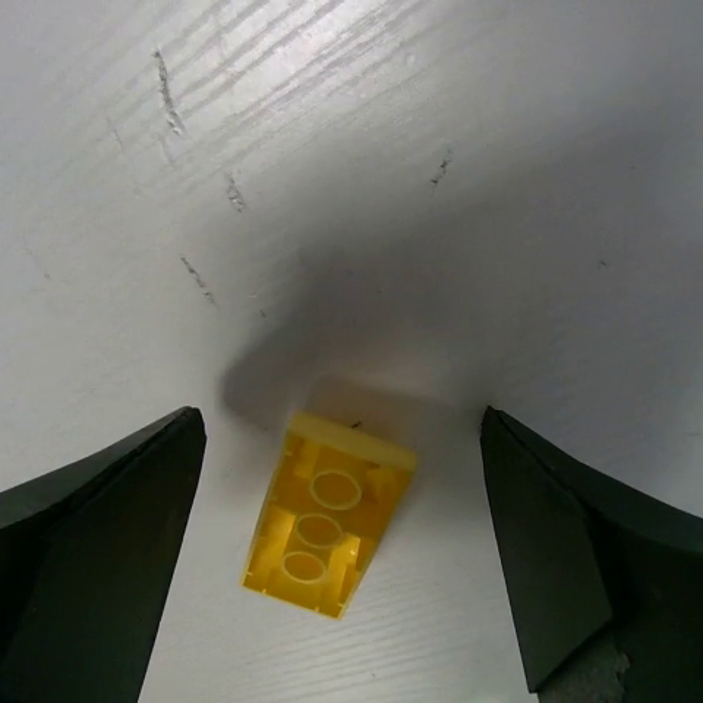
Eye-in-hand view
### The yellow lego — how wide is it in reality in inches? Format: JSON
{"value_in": 1.2}

